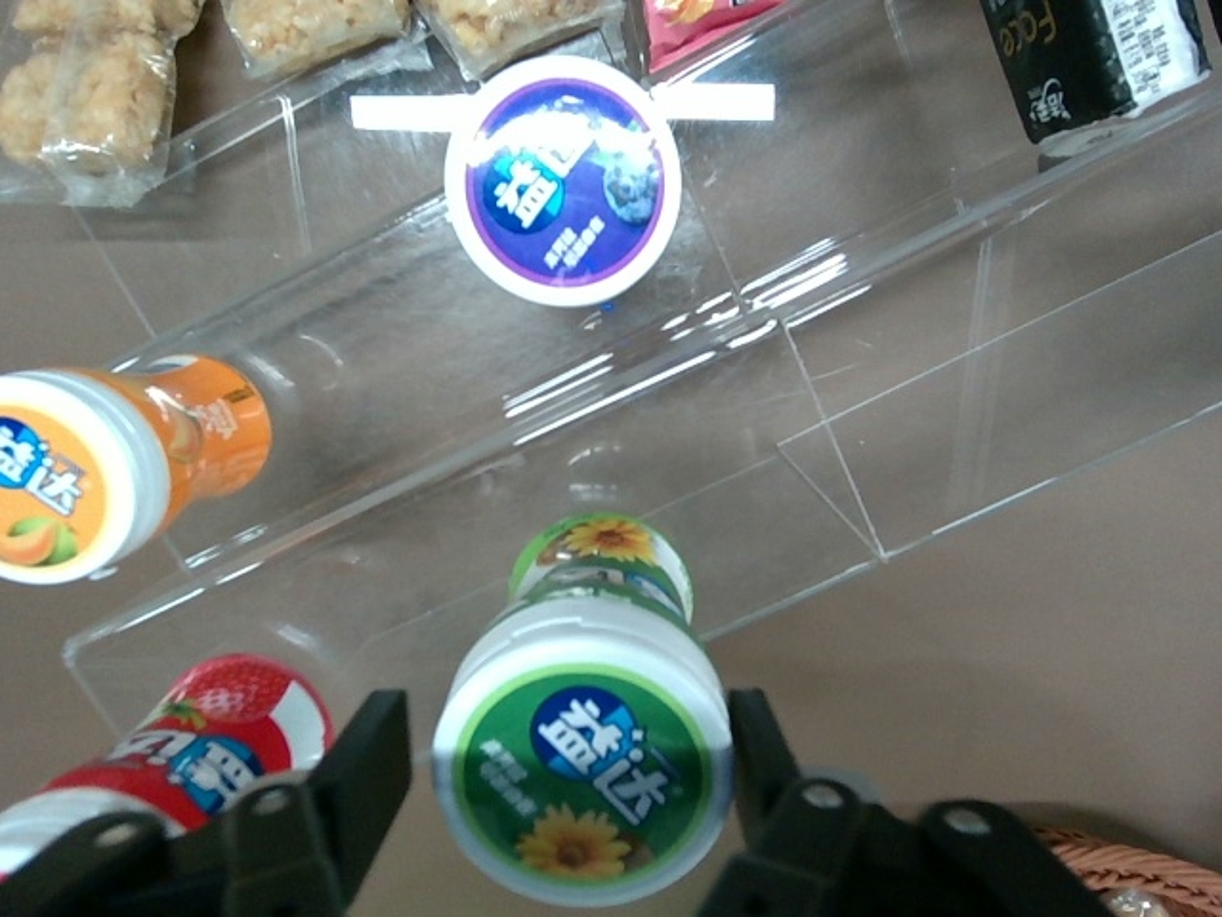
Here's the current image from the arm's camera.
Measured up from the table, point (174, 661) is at 0.15 metres.
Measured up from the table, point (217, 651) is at 0.15 metres.
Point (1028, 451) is 0.00 metres above the table.
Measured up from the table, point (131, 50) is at 0.03 metres.
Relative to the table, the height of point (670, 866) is 0.23 metres.
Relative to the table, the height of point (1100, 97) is 0.14 metres.
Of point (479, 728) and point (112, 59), point (479, 728) is higher.
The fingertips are 0.21 metres off the table.
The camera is 0.35 metres above the table.
